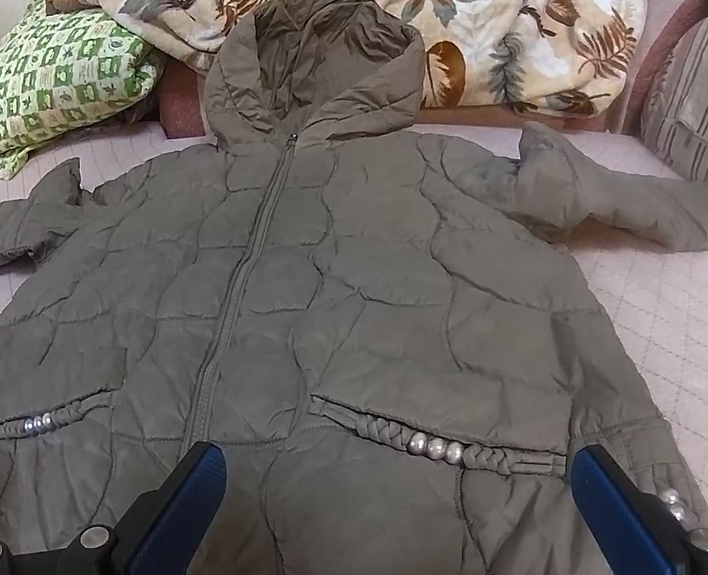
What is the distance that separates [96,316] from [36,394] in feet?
0.26

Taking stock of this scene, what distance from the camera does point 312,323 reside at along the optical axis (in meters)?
0.27

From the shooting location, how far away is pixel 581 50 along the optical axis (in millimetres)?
575

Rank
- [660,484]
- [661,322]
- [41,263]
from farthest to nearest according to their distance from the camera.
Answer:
1. [41,263]
2. [661,322]
3. [660,484]

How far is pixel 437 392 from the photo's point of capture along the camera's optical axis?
222mm

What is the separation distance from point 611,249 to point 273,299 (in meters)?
0.33

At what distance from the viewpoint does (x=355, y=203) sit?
0.41 metres

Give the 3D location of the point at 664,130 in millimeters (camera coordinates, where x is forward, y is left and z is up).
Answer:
(563, -521, 286)

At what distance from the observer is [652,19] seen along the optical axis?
21.06 inches

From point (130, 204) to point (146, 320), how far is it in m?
0.21

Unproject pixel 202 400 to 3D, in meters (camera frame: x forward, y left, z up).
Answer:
(0.230, 0.088, -0.063)

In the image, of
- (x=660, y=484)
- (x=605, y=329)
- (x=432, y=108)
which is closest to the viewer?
(x=660, y=484)

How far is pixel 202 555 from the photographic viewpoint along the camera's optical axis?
162 mm

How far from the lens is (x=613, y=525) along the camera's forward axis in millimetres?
72

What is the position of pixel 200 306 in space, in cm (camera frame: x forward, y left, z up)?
(29.5, 11.1, -1.2)

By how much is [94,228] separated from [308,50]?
1.194 feet

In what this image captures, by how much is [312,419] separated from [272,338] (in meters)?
0.07

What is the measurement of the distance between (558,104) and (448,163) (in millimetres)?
286

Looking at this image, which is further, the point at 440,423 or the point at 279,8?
the point at 279,8

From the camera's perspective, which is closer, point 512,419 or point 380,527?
point 380,527

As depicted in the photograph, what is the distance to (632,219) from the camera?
331 mm

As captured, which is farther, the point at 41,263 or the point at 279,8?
the point at 279,8

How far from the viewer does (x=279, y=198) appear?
1.382 ft
